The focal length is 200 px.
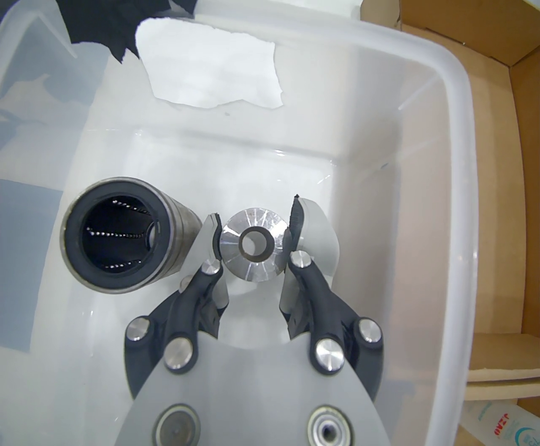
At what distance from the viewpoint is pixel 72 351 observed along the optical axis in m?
0.139

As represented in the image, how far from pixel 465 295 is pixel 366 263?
0.055 metres

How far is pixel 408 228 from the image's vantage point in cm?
9.2

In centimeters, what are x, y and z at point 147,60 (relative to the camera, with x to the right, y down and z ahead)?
(-6.0, -8.0, 10.1)

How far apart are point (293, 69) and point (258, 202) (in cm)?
9.4

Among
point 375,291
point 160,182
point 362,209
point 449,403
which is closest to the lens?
point 449,403

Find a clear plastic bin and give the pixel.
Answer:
[426,178]

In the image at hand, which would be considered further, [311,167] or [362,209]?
[311,167]

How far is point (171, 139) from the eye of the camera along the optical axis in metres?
0.167

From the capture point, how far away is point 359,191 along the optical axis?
0.142 meters

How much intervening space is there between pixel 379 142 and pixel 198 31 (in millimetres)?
113

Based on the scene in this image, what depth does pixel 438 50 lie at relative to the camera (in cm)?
7.6

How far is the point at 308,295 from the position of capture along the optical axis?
0.076 metres

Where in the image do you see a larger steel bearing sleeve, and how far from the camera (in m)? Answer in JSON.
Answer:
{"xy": [118, 234], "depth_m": 0.113}

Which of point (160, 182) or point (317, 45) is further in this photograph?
point (160, 182)

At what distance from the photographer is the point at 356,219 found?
0.457 feet

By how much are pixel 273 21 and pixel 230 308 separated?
0.171 metres

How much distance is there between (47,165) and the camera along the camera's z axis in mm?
120

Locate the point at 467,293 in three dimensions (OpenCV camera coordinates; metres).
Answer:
(0.073, 0.028, 0.066)
